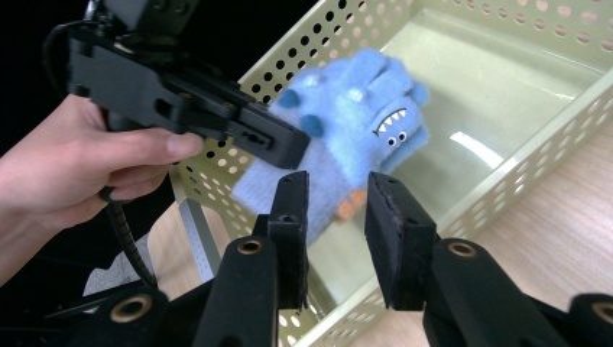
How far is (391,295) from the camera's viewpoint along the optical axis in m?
0.078

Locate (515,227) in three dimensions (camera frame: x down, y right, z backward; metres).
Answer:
(0.033, 0.132, -0.196)

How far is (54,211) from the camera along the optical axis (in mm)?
192

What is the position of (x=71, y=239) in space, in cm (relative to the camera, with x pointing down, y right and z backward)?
(22.4, -80.7, -107.5)

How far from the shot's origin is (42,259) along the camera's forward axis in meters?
1.078

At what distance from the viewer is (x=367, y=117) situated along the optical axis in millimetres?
173

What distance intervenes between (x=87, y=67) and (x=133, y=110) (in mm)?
30

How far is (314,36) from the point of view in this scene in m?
0.276

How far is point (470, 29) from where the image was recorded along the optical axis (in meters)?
0.273

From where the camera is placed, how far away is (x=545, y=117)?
21.2 centimetres

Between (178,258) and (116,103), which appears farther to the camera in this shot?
(178,258)

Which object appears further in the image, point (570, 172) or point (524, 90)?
point (524, 90)

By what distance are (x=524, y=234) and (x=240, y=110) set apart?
18.5cm

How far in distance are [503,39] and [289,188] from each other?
0.258 meters

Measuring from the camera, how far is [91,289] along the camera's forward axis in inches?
48.69

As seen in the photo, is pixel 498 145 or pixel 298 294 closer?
pixel 298 294

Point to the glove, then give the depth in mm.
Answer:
(346, 145), 171 mm

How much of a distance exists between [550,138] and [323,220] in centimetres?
11.0
